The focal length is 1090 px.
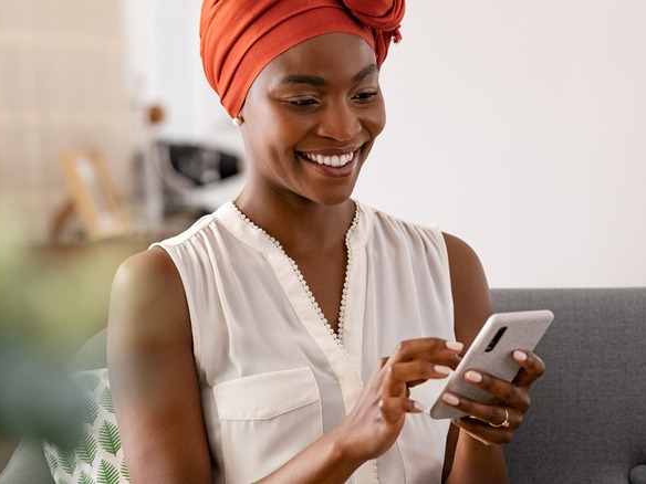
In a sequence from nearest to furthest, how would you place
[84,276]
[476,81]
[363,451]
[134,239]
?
[84,276] < [363,451] < [476,81] < [134,239]

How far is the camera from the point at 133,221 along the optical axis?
19.1 feet

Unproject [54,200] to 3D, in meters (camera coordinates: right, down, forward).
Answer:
(-1.31, -0.20, 5.33)

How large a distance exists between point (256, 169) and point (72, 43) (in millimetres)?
4239

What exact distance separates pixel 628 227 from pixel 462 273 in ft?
7.57

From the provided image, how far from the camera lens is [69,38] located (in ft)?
18.0

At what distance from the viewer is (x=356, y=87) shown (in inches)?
57.4

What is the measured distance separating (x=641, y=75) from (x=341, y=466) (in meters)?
3.04

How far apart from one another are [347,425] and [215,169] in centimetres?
462

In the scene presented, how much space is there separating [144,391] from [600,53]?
313 centimetres

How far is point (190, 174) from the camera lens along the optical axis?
225 inches

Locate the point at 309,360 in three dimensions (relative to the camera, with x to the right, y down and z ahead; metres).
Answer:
(-0.02, 0.17, 1.53)

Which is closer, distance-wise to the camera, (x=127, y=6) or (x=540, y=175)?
(x=540, y=175)

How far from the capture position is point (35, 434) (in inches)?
15.6

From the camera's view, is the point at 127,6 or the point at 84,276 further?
the point at 127,6

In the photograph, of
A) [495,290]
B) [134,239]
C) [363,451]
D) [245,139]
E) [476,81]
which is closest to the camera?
[363,451]

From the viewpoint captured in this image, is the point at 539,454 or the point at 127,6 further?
the point at 127,6

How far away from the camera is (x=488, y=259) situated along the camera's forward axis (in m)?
3.44

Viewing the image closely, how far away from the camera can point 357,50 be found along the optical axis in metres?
1.47

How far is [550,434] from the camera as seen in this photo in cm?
178

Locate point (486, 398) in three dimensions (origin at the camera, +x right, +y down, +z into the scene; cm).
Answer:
(20, 19, 131)

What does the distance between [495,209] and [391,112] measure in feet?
1.64

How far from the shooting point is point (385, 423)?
1.20 meters
